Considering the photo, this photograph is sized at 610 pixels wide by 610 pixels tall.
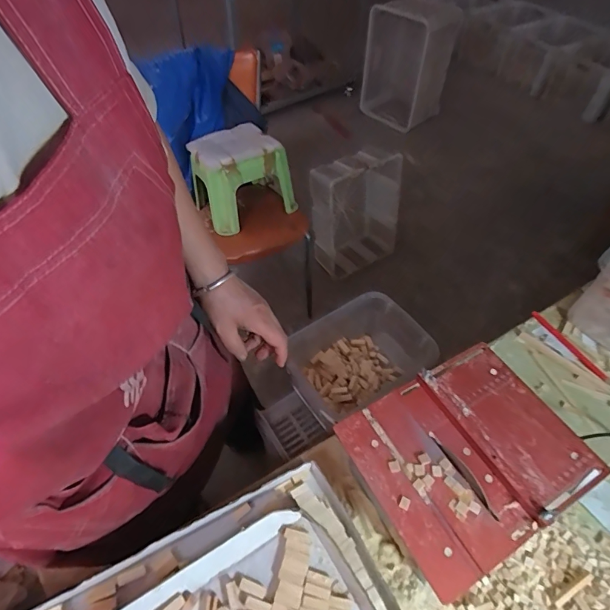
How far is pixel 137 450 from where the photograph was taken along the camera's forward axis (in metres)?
0.422

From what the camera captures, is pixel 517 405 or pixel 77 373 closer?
pixel 77 373

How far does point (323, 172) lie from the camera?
1.391 meters

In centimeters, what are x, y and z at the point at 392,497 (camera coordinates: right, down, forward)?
(9.3, 20.5, 43.6)

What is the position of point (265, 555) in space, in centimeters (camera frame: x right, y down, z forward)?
(-4.6, 28.8, 47.1)

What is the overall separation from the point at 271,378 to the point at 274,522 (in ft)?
3.019

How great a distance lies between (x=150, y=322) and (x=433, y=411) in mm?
345

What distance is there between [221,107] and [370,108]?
1.250m

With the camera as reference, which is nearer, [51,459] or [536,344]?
[51,459]

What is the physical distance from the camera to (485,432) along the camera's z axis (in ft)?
1.556

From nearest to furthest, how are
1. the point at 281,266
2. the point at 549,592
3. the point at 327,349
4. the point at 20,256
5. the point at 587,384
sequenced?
the point at 20,256 → the point at 549,592 → the point at 587,384 → the point at 327,349 → the point at 281,266

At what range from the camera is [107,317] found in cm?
26.4

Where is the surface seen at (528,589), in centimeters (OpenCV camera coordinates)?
(26.2, 33.2, 48.0)

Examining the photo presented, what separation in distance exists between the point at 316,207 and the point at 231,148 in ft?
1.433

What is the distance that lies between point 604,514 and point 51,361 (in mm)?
665

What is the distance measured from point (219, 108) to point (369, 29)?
1276 millimetres

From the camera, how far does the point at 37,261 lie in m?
0.217

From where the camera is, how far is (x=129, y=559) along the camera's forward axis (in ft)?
1.497

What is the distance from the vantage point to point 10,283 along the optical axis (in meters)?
0.211

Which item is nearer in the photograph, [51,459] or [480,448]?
[51,459]

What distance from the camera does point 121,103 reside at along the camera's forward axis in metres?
0.239

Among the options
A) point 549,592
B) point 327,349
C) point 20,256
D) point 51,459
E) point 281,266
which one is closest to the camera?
point 20,256

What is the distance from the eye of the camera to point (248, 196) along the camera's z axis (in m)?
1.417
